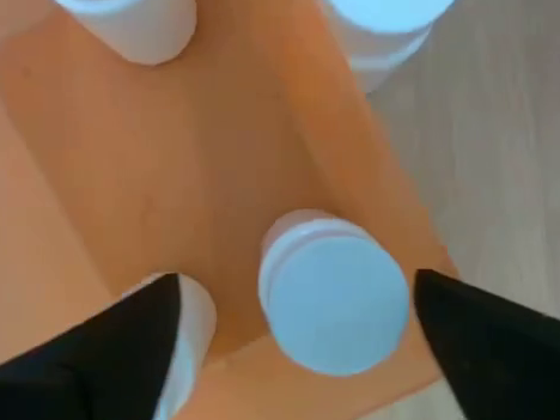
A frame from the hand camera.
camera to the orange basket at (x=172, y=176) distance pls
6.4 in

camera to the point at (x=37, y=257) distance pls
6.4 in

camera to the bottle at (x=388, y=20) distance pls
3.8 in

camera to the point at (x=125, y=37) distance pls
4.8 in

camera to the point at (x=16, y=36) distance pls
6.3 in

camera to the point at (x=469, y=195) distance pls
6.6 in

